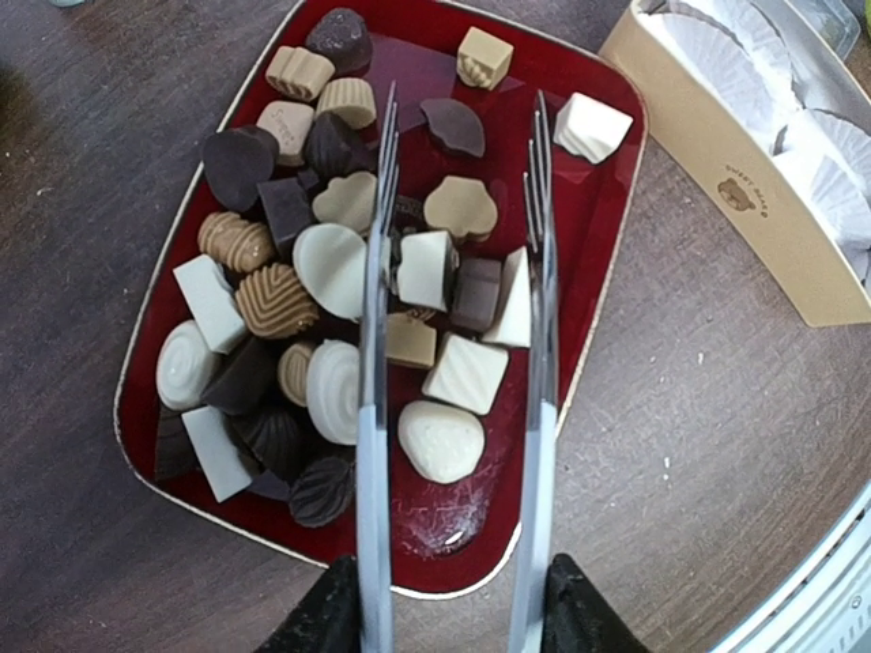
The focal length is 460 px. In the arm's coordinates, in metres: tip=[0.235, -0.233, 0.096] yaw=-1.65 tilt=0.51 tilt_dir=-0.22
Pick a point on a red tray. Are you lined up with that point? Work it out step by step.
Red tray: at (455, 531)
Spot straight below the gripper: (435, 486)
Gap right in the image ≈ 0.008 m
Gap up in the image ≈ -0.020 m
Image right, in the arm's axes = (cos(yaw), sin(yaw)) = (cos(-1.65), sin(-1.65)) = (-0.079, -0.997)
Image up, in the arm's axes = (-sin(yaw), cos(yaw)) = (0.997, -0.079)
Move = gap right × image right + gap up × image up = 0.008 × (-0.079, -0.997) + (-0.020) × (0.997, -0.079) = (-0.021, -0.006) m
Target = tip + move = (0.235, -0.233) + (-0.021, -0.006) = (0.214, -0.239) m
Length of the move = √((-0.021)² + (-0.006)²) = 0.022 m
Lined up (within 0.02 m)? 0.022 ≥ 0.02, so no
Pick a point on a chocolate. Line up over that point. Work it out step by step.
Chocolate: at (340, 37)
Spot straight below the gripper: (435, 486)
Gap right in the image ≈ -0.043 m
Gap up in the image ≈ 0.187 m
Image right, in the arm's axes = (cos(yaw), sin(yaw)) = (cos(-1.65), sin(-1.65)) = (-0.079, -0.997)
Image up, in the arm's axes = (-sin(yaw), cos(yaw)) = (0.997, -0.079)
Move = gap right × image right + gap up × image up = -0.043 × (-0.079, -0.997) + 0.187 × (0.997, -0.079) = (0.190, 0.028) m
Target = tip + move = (0.235, -0.233) + (0.190, 0.028) = (0.425, -0.205) m
Length of the move = √(0.190² + 0.028²) = 0.192 m
Lined up to begin with (within 0.02 m)? 0.192 ≥ 0.02, so no
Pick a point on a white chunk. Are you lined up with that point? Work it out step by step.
White chunk: at (207, 291)
Spot straight below the gripper: (435, 486)
Gap right in the image ≈ -0.087 m
Gap up in the image ≈ 0.074 m
Image right, in the arm's axes = (cos(yaw), sin(yaw)) = (cos(-1.65), sin(-1.65)) = (-0.079, -0.997)
Image up, in the arm's axes = (-sin(yaw), cos(yaw)) = (0.997, -0.079)
Move = gap right × image right + gap up × image up = -0.087 × (-0.079, -0.997) + 0.074 × (0.997, -0.079) = (0.081, 0.081) m
Target = tip + move = (0.235, -0.233) + (0.081, 0.081) = (0.316, -0.152) m
Length of the move = √(0.081² + 0.081²) = 0.115 m
Lined up (within 0.02 m)? 0.115 ≥ 0.02, so no
